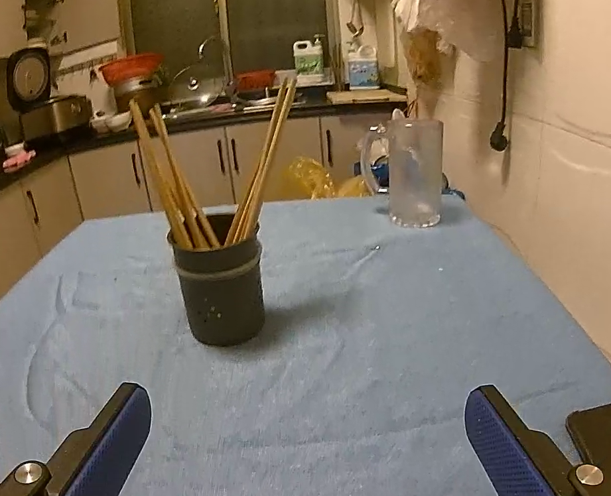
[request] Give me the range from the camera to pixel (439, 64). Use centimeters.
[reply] 103.8 cm.
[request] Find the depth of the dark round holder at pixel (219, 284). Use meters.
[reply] 0.329 m.
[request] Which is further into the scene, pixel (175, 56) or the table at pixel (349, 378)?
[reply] Pixel (175, 56).
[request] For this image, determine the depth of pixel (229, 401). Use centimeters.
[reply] 29.4 cm.
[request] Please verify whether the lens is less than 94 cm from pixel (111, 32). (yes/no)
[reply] No.
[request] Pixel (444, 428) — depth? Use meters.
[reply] 0.255 m.
